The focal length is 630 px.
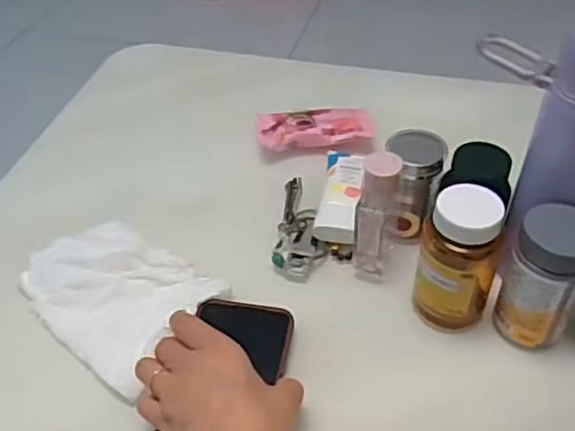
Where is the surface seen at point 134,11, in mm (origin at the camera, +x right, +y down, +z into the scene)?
(-477, -638, 1954)

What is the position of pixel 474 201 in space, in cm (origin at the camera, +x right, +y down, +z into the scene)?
(12.9, -1.0, 43.7)

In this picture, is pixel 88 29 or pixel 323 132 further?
pixel 88 29

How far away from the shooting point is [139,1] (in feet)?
6.376

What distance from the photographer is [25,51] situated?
187.1cm

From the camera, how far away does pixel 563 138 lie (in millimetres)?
430

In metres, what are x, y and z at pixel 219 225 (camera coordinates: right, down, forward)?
(-0.066, 0.010, 0.609)

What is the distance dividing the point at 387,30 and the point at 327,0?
25.7cm

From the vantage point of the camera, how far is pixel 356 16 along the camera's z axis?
6.752ft

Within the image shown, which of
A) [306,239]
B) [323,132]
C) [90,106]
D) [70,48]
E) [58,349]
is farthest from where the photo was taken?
[70,48]

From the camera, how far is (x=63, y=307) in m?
0.506

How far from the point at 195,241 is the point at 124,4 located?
5.200 feet

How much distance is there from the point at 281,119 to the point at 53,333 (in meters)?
0.314

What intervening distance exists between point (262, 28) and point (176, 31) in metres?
0.271

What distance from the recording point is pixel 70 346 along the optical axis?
485 millimetres

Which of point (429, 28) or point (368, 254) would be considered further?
point (429, 28)

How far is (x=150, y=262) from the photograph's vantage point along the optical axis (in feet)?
1.758

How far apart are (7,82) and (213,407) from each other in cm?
171.4

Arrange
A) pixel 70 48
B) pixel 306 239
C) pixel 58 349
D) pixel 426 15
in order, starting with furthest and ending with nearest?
pixel 426 15 > pixel 70 48 > pixel 306 239 > pixel 58 349

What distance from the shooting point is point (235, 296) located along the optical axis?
1.720 feet

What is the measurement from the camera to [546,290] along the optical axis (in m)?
0.436

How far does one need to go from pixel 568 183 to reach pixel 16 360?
43.6 cm

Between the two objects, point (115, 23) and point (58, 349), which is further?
point (115, 23)
